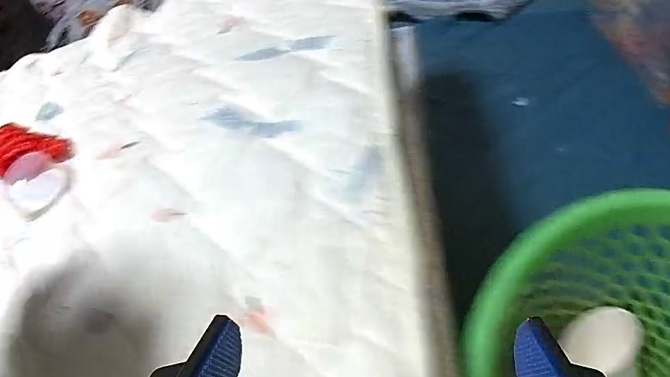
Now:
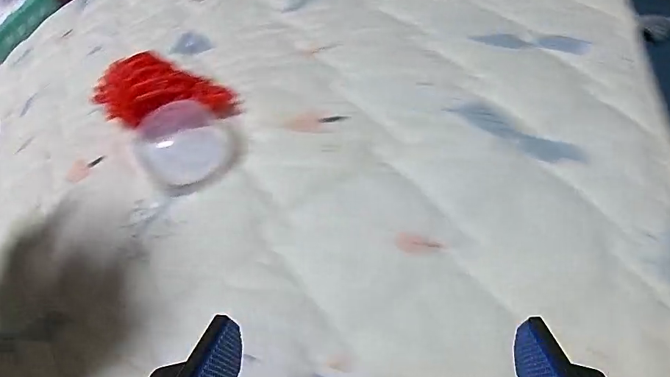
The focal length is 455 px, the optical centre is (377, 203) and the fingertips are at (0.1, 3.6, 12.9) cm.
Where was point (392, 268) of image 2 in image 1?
[149, 234]
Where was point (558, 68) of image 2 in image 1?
[301, 64]
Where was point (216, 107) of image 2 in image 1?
[56, 154]
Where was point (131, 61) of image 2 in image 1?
out of view
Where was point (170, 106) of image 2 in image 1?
[23, 159]
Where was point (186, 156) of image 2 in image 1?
[36, 192]
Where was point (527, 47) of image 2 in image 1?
[281, 54]
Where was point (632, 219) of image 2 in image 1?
[327, 163]
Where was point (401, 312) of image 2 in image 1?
[153, 262]
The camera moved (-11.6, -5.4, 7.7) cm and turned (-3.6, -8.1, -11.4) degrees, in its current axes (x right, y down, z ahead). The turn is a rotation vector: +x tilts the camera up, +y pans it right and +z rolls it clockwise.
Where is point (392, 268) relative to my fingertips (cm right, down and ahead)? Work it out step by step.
Match in image 1: (149, 234)
Lens distortion: too large to triangulate
Depth by eye ≈ 21.1 cm
Right of the camera = (x - centre x) · depth / focal length = (392 - 377) · 21.1 / 455 = 0.7 cm
Down from the camera = (y - centre y) · depth / focal length = (268 - 203) · 21.1 / 455 = 3.0 cm
Offset = (right, down, depth) - fingertips = (0.7, 3.0, 21.1) - (0.1, 3.6, 12.9) = (0.6, -0.6, 8.2) cm
Is that point where the fingertips would close? no
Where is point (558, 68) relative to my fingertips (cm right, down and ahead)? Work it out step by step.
Match in image 1: (301, 64)
Lens distortion: too large to triangulate
Depth by eye ≈ 29.3 cm
Right of the camera ≈ 12.8 cm
Down from the camera ≈ -9.6 cm
Offset = (right, down, depth) - fingertips = (12.8, -9.6, 29.3) - (0.1, 3.6, 12.9) = (12.7, -13.2, 16.4) cm
Is that point where the fingertips would close? no
